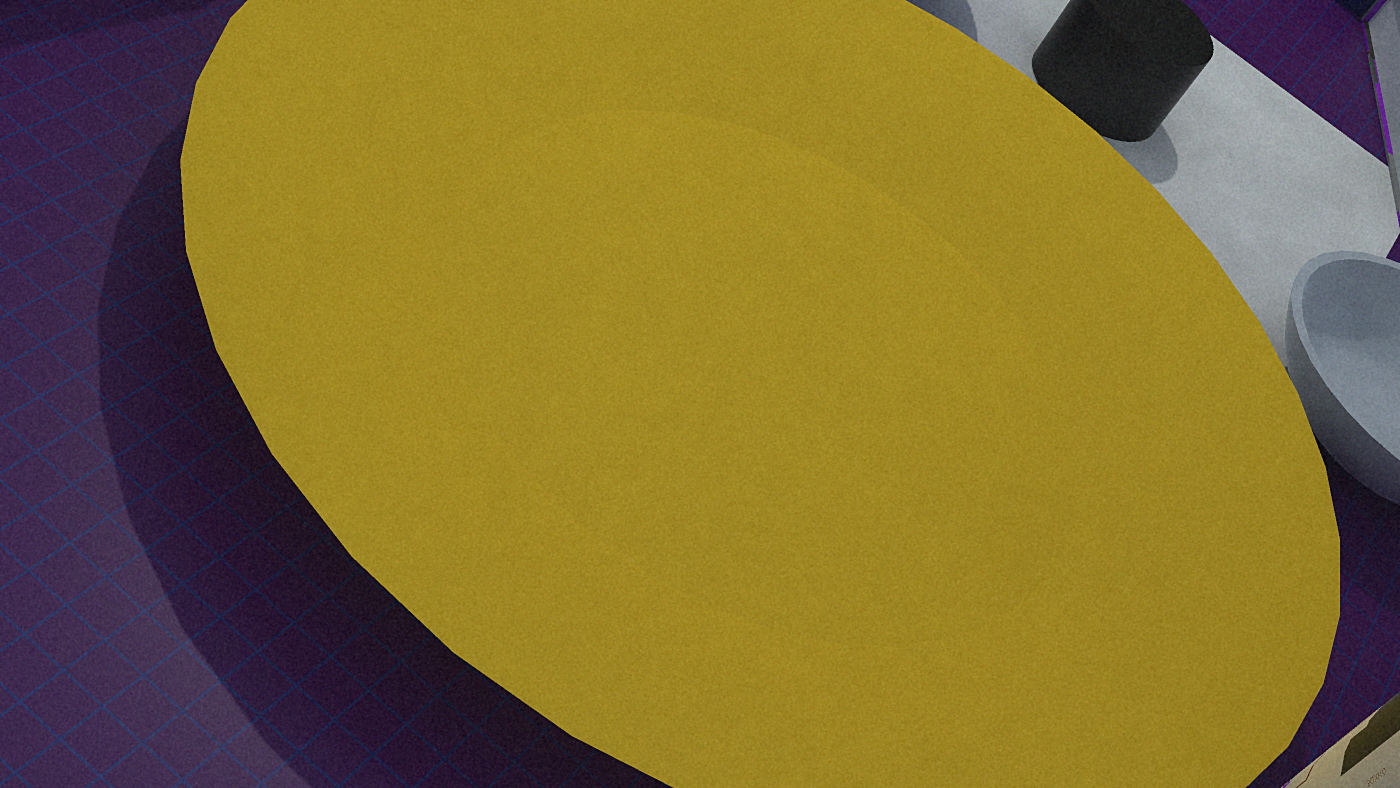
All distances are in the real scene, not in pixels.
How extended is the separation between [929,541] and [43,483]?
0.17 m

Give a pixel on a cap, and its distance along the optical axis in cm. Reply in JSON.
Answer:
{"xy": [1122, 62], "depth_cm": 50.2}

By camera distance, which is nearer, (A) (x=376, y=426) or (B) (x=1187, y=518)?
(A) (x=376, y=426)

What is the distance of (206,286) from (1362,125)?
413 millimetres

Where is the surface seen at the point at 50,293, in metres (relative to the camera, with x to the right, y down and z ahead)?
(-0.116, -0.018, 0.329)

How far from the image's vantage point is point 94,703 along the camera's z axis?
281mm

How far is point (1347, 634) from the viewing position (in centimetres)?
41.7

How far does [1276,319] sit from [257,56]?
0.915 ft

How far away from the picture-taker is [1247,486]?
1.341 feet

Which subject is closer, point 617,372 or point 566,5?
point 617,372

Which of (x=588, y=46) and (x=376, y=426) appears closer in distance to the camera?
(x=376, y=426)

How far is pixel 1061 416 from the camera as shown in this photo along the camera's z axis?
0.42 m

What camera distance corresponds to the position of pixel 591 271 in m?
0.39

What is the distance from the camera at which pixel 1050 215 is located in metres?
0.46

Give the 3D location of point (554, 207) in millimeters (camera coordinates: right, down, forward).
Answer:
(-31, -40, 394)

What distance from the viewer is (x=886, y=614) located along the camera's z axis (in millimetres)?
356

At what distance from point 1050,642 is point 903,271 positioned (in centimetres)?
10.5

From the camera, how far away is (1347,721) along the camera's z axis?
0.40 meters
